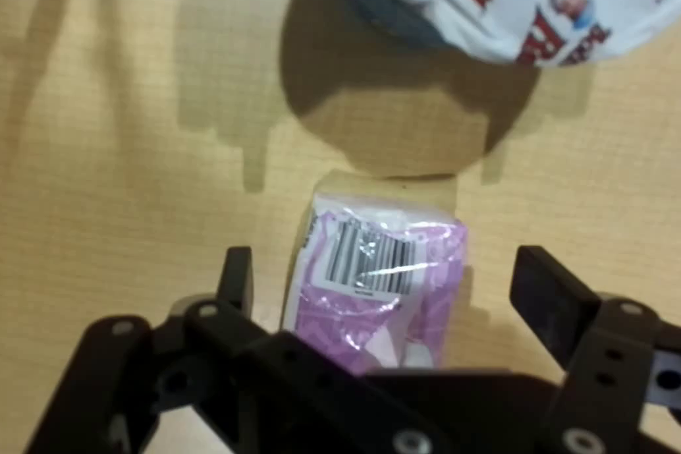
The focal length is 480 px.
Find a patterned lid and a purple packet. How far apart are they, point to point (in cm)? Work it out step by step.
Patterned lid: at (561, 25), depth ≈ 10.1 cm
Purple packet: at (377, 295), depth ≈ 18.2 cm
Gap across the image ≈ 7.4 cm
Depth gap = 18.2 - 10.1 = 8.1 cm
Straight-line distance = √(gap across the image² + depth gap²) = √(7.4² + 8.1²) = 11.0 cm
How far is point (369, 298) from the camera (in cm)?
18.2
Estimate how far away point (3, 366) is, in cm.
20.8
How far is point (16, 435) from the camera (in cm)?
21.7
